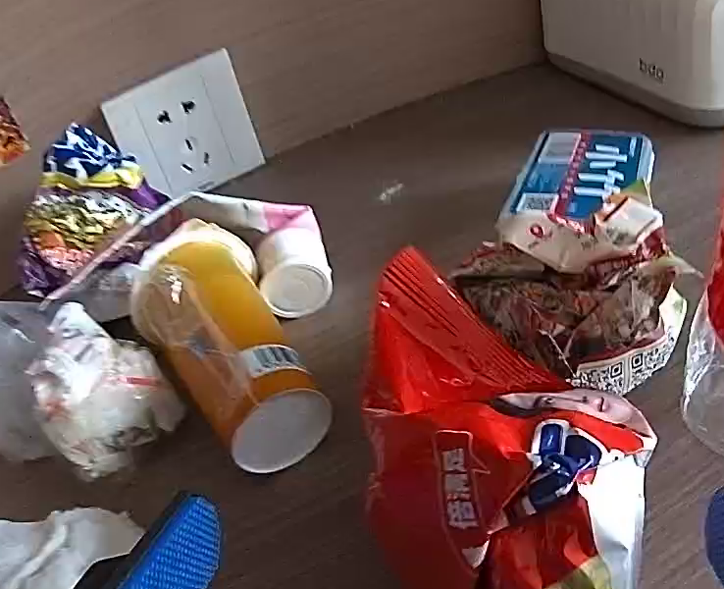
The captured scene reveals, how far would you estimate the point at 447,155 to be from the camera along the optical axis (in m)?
0.34

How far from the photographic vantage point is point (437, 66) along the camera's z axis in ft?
1.31

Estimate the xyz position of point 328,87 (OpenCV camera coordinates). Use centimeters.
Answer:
(-2.5, -13.6, 38.3)

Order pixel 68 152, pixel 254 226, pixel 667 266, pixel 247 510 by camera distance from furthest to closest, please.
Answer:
pixel 68 152, pixel 254 226, pixel 247 510, pixel 667 266

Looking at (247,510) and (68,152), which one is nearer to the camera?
(247,510)

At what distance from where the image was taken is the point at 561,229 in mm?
168

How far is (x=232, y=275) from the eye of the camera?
221 millimetres

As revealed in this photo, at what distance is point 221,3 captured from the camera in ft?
1.08

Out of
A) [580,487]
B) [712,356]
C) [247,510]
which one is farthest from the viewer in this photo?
[247,510]

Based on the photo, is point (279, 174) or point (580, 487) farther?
point (279, 174)

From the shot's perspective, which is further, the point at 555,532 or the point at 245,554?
the point at 245,554

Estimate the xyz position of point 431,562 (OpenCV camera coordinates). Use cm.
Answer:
(1.2, 5.2, 11.0)

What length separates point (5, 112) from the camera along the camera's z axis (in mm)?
315

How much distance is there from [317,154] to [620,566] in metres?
0.33

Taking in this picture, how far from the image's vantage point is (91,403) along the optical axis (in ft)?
0.65

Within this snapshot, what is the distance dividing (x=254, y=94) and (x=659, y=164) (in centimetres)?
24.7

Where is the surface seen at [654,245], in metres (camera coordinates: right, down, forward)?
(0.087, -0.016, 0.166)

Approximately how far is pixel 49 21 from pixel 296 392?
0.919ft

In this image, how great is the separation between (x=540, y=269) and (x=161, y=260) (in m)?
0.14

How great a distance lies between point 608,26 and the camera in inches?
12.72

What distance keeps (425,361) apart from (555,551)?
5.5 centimetres

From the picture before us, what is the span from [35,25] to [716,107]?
393mm

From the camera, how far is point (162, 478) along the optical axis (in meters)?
0.21
